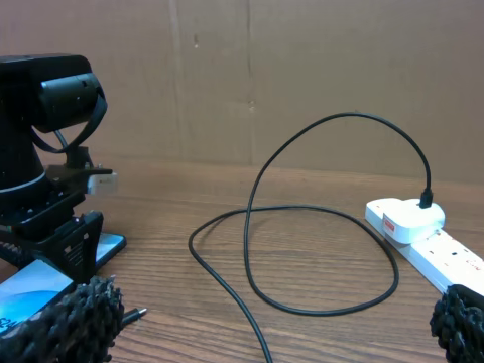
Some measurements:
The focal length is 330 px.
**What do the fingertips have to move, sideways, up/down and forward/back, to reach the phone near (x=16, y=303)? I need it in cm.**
Move the gripper 26.5cm left, 17.2cm down and 16.5cm forward.

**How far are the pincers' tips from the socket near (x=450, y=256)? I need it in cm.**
32.3cm from the fingertips.

